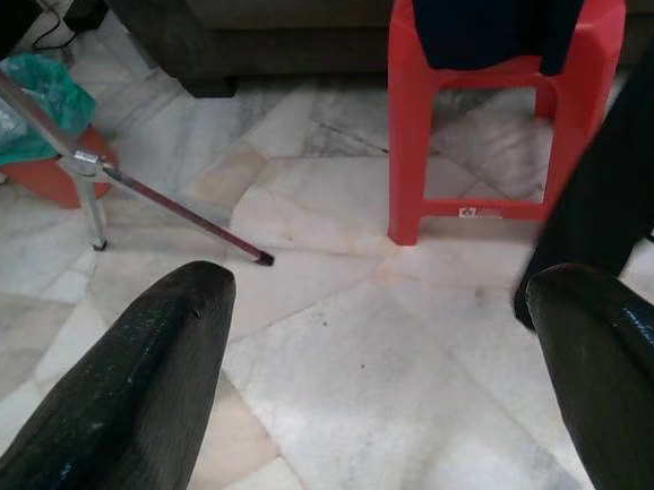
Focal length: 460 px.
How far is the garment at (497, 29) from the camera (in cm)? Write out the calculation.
Physical size ~ 15.9 cm
Edge pixels: (418, 29), (573, 29)
Size in the image = 573 - 418 = 155 px
Distance = focal length * physical size / size in the image = 460 * 15.9 / 155 = 47.2 cm
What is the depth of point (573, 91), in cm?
55.6
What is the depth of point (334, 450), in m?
0.725
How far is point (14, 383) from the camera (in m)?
0.868
